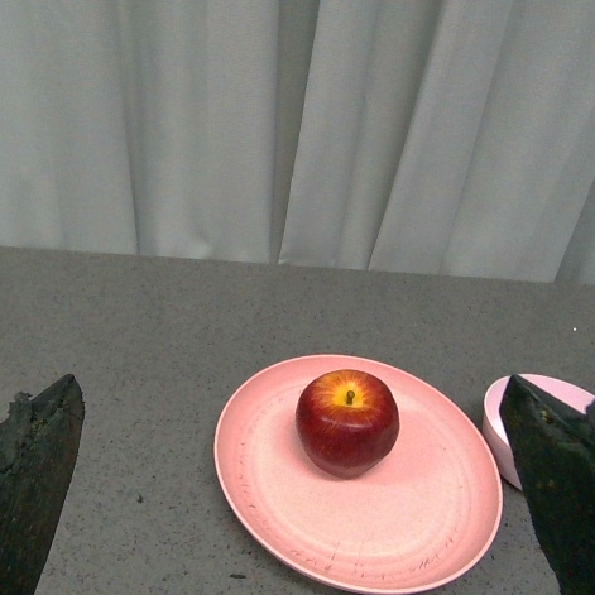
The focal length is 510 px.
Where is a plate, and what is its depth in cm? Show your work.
Location: (402, 528)
Edge pixels: (225, 408), (492, 541)
Size in the image = √((492 − 225)² + (541 − 408)²) = 298 px
True size ≈ 22.1 cm
Distance from the camera = focal length × true size / size in the image = 510 × 22.1 / 298 = 37.8 cm
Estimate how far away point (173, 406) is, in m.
0.47
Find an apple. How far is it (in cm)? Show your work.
Location: (346, 414)
Edge pixels: (328, 373), (367, 469)
Size in the image = √((367 − 328)² + (469 − 373)²) = 104 px
True size ≈ 7.8 cm
Distance from the camera = focal length × true size / size in the image = 510 × 7.8 / 104 = 38.2 cm
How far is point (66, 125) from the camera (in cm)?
61.9
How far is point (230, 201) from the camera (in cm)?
66.6
